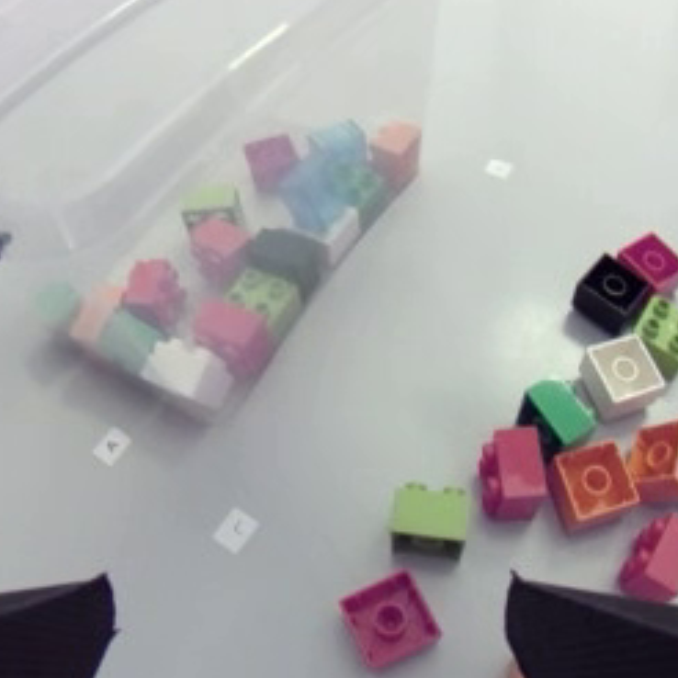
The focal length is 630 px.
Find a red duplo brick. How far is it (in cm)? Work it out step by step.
Location: (389, 615)
Edges: (350, 640), (425, 605)
Apparent size = √((425 − 350)² + (640 − 605)²) = 83 px
Actual size ≈ 3.5 cm
Depth = focal length × actual size / apparent size = 630 × 3.5 / 83 = 26.6 cm
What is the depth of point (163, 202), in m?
0.191
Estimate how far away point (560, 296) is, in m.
0.320
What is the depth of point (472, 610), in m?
0.257
